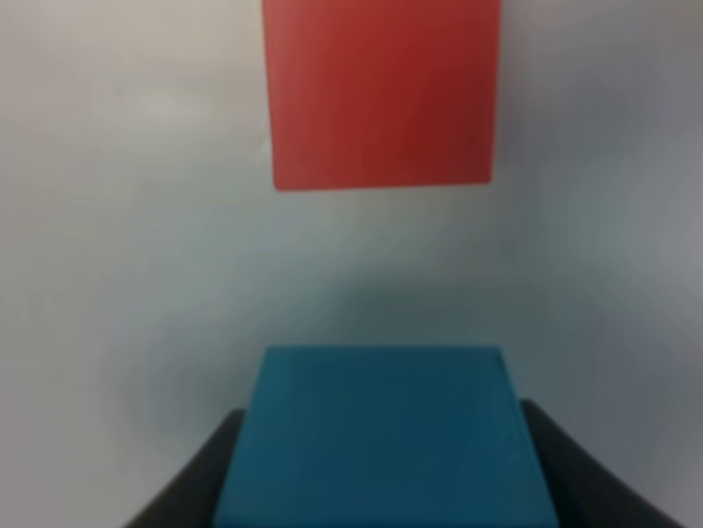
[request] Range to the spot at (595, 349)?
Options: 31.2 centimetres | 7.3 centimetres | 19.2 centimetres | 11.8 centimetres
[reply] 19.2 centimetres
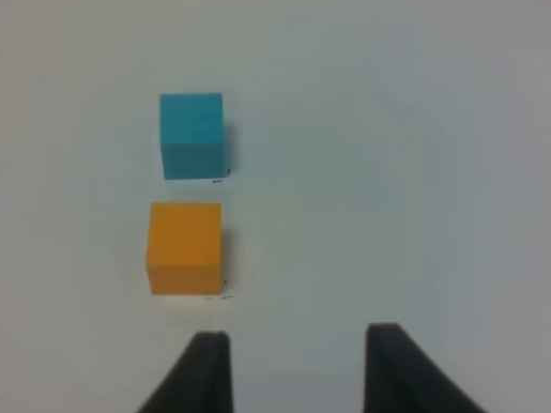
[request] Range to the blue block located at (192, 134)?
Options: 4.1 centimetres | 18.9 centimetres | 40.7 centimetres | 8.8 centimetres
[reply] 40.7 centimetres
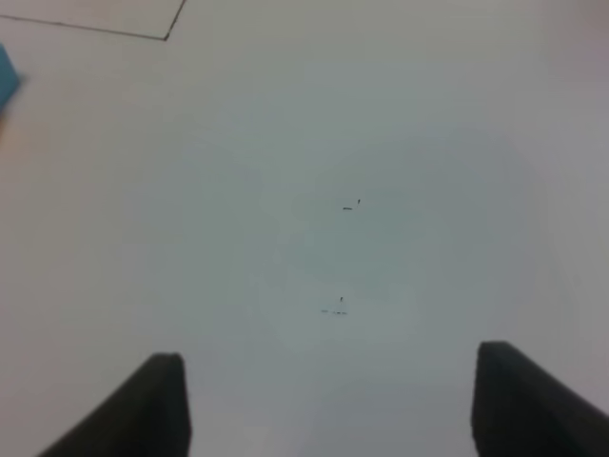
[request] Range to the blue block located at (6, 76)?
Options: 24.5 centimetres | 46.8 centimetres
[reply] 46.8 centimetres
